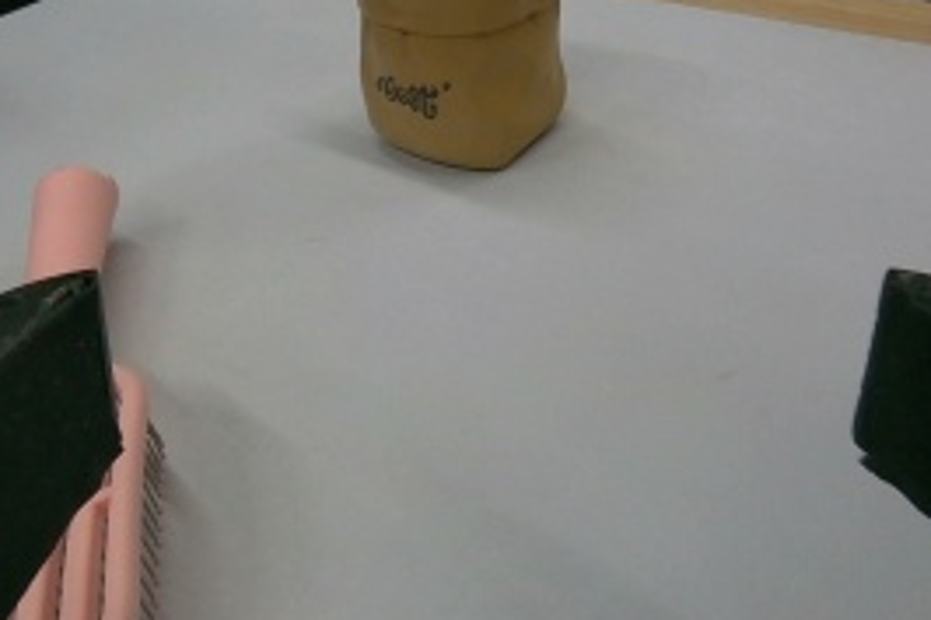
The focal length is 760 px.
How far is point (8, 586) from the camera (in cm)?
6.9
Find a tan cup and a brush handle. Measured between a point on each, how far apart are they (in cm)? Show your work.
Tan cup: at (460, 26), depth ≈ 26.6 cm
Brush handle: at (75, 190), depth ≈ 27.7 cm
Offset across the image ≈ 15.1 cm
Depth offset = 27.7 - 26.6 = 1.1 cm
Straight-line distance = √(offset across the image² + depth offset²) = √(15.1² + 1.1²) = 15.1 cm
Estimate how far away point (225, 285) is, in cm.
27.3
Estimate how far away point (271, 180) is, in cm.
32.5
